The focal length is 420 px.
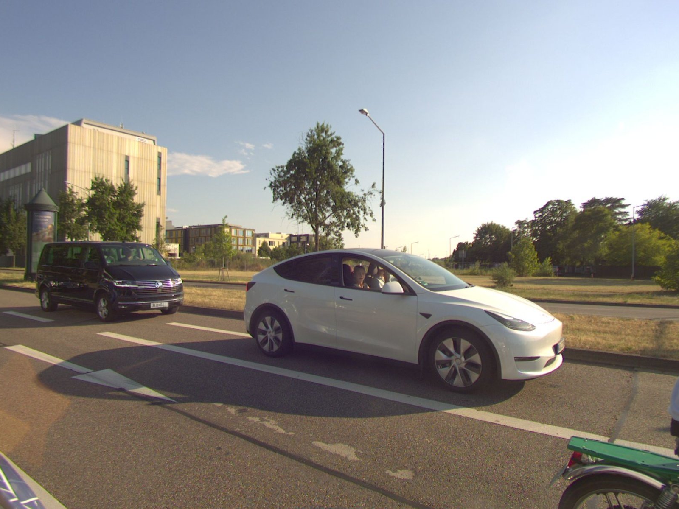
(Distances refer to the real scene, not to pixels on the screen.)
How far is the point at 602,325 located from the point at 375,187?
69.8 feet

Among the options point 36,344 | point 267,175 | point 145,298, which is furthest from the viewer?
point 267,175

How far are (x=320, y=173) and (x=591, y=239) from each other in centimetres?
6847

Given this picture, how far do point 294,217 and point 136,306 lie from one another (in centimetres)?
2297

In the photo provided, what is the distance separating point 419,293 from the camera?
4984mm

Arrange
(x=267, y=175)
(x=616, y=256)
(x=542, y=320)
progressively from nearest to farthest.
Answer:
(x=542, y=320)
(x=267, y=175)
(x=616, y=256)

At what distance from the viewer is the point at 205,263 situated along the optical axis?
79.1m

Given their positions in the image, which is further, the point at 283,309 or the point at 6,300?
the point at 6,300

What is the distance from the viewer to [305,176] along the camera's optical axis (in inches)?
1063

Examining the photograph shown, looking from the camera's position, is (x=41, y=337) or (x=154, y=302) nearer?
(x=41, y=337)

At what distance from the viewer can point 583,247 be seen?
76814 millimetres

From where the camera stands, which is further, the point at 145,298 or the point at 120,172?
the point at 120,172

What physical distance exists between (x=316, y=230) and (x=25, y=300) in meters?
17.1

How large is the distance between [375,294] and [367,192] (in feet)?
79.1

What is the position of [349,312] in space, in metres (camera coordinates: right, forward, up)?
(0.13, 5.47, -0.72)

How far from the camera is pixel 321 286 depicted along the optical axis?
5859 millimetres

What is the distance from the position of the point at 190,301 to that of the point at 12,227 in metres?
67.4

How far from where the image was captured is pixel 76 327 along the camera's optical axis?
361 inches

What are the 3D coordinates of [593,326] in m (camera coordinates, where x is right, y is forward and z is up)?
(5.07, 8.57, -1.41)

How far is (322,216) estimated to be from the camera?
31.4 m

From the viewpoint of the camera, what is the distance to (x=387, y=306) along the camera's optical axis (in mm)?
5172

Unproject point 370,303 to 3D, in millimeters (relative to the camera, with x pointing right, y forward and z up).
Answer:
(383, 5304, -591)

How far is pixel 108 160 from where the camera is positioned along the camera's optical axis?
74.5 metres
